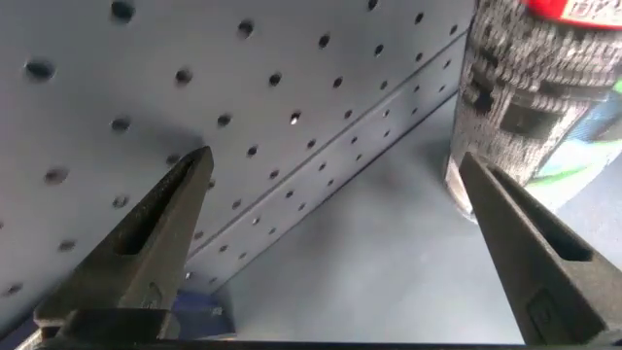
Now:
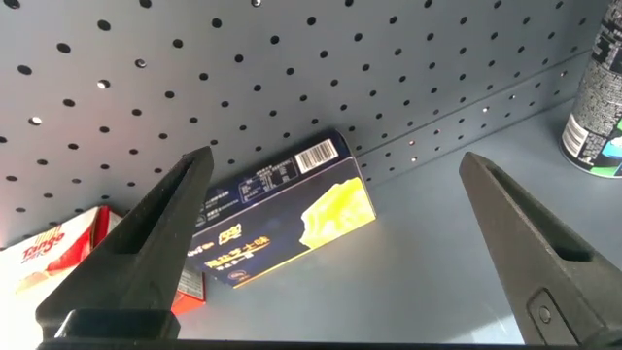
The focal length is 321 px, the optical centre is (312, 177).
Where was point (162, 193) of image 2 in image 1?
on the gripper
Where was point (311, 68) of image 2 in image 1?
out of view
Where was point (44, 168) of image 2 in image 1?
out of view
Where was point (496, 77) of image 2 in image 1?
[352, 98]
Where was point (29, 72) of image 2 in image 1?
out of view
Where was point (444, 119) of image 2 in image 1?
[293, 175]
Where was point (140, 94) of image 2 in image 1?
out of view
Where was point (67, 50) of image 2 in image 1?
out of view
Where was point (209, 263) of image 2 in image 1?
out of view
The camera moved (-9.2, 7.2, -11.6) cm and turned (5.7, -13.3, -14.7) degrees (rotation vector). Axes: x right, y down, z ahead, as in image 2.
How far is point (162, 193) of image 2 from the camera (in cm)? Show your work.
Match in image 1: it moves with the camera, so can't triangulate
Depth by eye ≈ 9.7 cm
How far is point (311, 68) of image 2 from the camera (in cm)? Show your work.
Match in image 1: out of view, so can't triangulate
Depth by eye ≈ 21.4 cm
